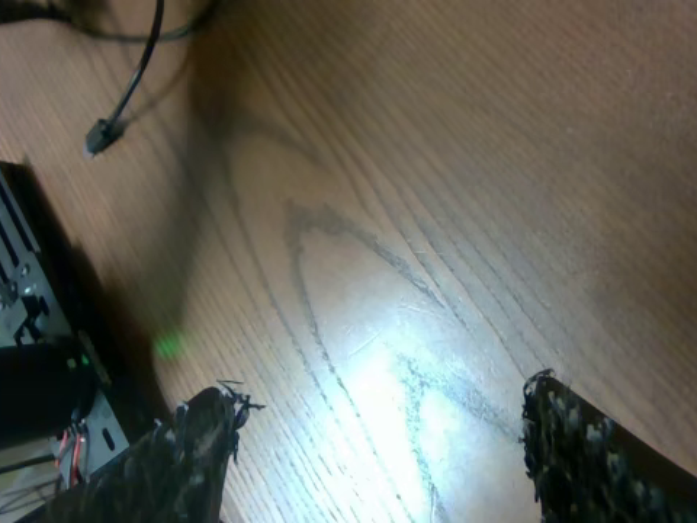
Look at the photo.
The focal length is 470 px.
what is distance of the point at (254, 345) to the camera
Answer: roughly 28.8 cm
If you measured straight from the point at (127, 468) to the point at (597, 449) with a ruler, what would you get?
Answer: roughly 6.6 cm
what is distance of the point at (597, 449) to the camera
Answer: roughly 6.8 cm
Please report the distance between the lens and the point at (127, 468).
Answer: roughly 6.4 cm
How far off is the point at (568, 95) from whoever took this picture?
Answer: roughly 20.9 cm
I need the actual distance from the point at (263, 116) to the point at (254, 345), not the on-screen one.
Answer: roughly 13.9 cm
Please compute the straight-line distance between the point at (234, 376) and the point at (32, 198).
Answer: roughly 24.6 cm
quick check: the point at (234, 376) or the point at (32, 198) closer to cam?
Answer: the point at (234, 376)
